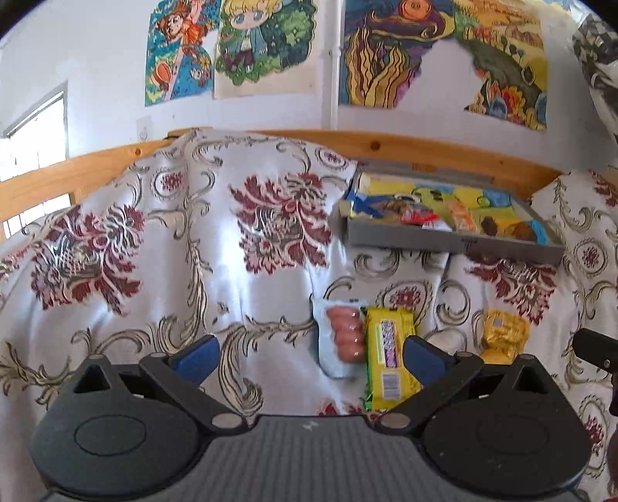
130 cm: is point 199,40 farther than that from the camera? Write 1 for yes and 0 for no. 0
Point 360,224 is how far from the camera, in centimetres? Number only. 37.2
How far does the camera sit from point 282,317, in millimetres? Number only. 292
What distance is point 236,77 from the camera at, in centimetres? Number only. 58.0
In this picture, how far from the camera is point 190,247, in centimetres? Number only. 28.8
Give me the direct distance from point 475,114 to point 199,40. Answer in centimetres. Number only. 72.8
